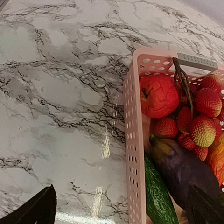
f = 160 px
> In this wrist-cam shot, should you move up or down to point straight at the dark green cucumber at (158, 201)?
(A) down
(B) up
(A) down
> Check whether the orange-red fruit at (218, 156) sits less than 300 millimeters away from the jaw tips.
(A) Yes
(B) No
(A) Yes
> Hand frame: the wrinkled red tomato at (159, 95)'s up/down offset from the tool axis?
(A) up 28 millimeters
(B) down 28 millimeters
(A) up 28 millimeters
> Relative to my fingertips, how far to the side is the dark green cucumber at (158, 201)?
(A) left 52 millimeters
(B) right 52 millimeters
(B) right 52 millimeters
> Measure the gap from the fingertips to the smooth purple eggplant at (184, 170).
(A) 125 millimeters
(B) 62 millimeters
(A) 125 millimeters
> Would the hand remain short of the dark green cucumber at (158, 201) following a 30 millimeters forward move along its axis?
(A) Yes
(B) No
(A) Yes
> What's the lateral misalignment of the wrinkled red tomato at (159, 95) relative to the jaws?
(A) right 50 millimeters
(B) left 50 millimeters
(A) right 50 millimeters
